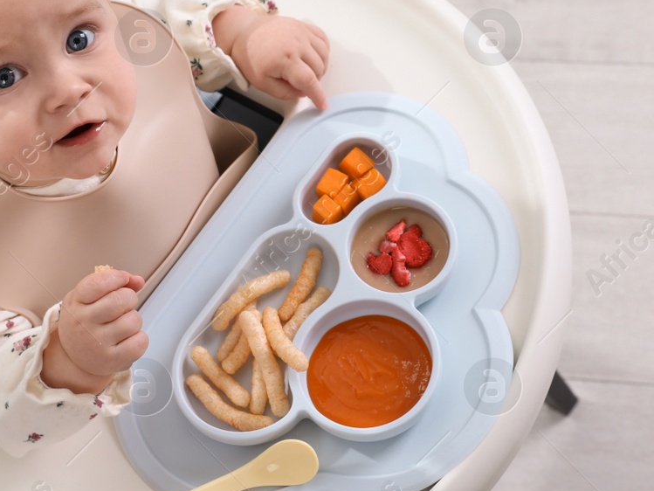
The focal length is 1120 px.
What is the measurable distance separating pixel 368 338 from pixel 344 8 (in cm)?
30

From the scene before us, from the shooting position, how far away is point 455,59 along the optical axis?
0.91 meters

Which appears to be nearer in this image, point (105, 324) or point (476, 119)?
point (105, 324)

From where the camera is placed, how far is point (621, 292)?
142cm

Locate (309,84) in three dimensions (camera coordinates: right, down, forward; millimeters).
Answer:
(-14, -128, 884)

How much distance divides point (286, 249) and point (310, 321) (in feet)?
0.25

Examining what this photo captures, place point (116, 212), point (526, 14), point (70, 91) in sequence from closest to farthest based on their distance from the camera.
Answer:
point (70, 91) < point (116, 212) < point (526, 14)

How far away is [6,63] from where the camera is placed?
72 centimetres

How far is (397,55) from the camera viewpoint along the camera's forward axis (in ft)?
3.01

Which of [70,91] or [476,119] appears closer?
[70,91]

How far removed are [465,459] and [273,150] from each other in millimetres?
292

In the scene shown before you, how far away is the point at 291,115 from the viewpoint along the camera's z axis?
2.96 feet

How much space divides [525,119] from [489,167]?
5cm

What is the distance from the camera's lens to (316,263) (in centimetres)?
83

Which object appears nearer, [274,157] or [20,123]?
[20,123]

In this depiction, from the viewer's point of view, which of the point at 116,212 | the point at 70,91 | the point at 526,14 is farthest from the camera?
the point at 526,14

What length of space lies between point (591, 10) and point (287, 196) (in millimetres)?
866

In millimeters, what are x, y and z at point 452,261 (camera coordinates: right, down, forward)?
(91, 12, 810)

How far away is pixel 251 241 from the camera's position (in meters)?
0.86

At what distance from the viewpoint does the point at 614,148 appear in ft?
4.92

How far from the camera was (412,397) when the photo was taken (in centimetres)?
79

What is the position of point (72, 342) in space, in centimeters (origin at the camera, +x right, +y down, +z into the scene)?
(-17, 6, 74)

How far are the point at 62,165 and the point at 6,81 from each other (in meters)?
0.07
